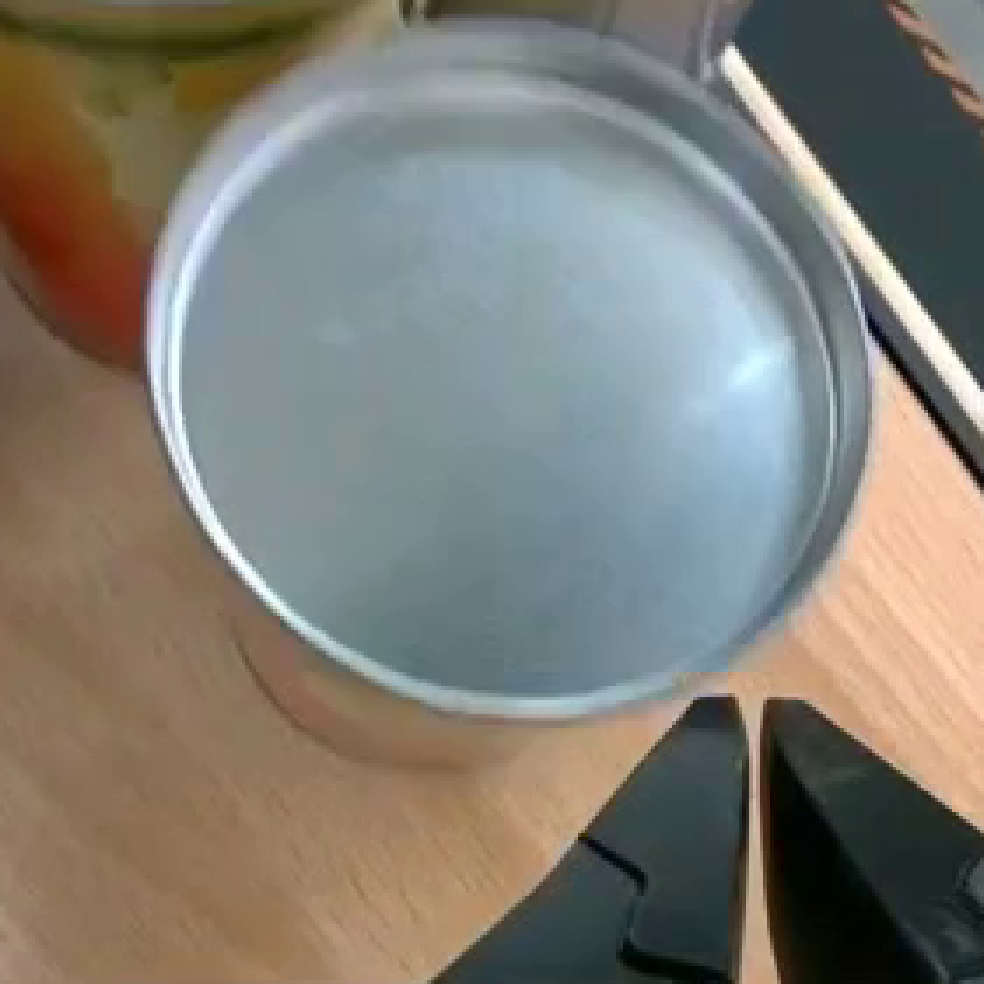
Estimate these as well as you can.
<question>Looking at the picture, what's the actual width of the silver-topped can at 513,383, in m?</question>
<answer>0.065</answer>
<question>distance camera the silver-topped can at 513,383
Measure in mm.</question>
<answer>102</answer>
